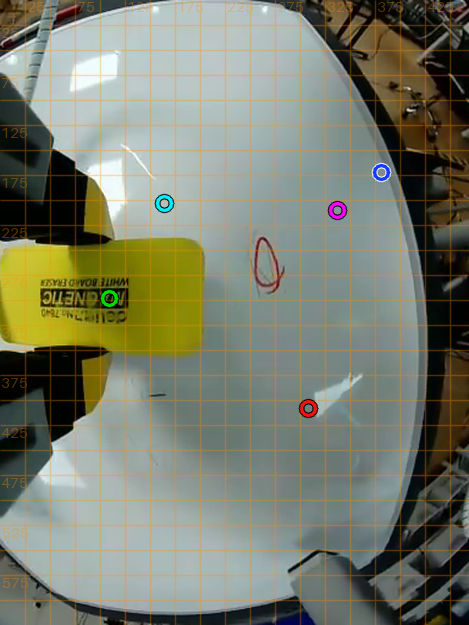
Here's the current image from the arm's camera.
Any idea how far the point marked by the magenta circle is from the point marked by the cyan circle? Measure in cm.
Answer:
12.7cm
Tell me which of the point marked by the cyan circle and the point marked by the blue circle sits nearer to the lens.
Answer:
the point marked by the cyan circle
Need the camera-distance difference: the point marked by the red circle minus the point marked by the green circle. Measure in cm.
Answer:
8.8cm
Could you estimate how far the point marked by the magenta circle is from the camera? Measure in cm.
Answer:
17.4cm
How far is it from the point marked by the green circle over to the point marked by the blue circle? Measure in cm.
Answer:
23.8cm
